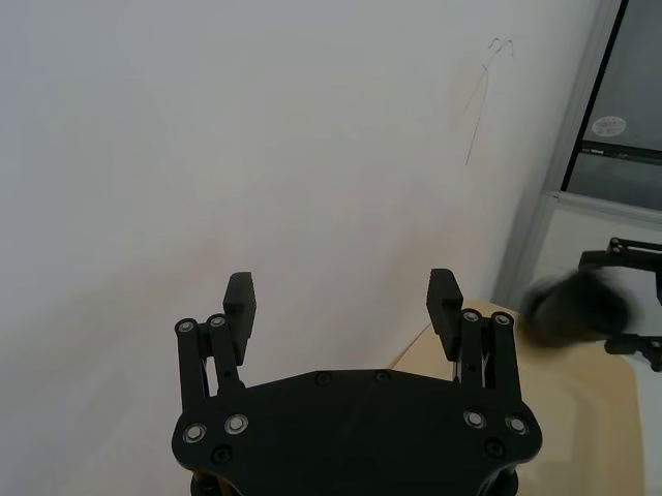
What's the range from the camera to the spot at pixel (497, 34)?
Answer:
The distance from the camera to the spot at pixel (497, 34) is 441 millimeters.
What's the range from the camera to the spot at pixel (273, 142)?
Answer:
The distance from the camera to the spot at pixel (273, 142) is 216 millimeters.
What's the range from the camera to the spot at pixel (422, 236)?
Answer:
The distance from the camera to the spot at pixel (422, 236) is 464 millimeters.
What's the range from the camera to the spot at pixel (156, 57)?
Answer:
The distance from the camera to the spot at pixel (156, 57) is 150 millimeters.
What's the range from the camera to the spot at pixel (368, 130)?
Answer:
The distance from the camera to the spot at pixel (368, 130) is 293 millimeters.
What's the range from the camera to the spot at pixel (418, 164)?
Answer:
The distance from the camera to the spot at pixel (418, 164) is 385 millimeters.
